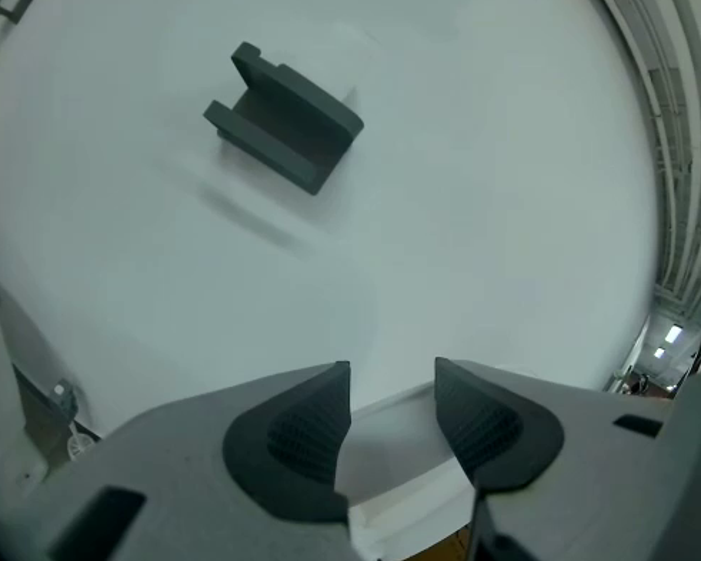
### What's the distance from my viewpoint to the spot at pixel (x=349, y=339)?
38.6 cm

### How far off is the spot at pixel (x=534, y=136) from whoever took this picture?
29.9 cm

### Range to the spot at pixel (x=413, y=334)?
40.9 cm

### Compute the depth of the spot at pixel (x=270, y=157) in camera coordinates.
20.5 cm

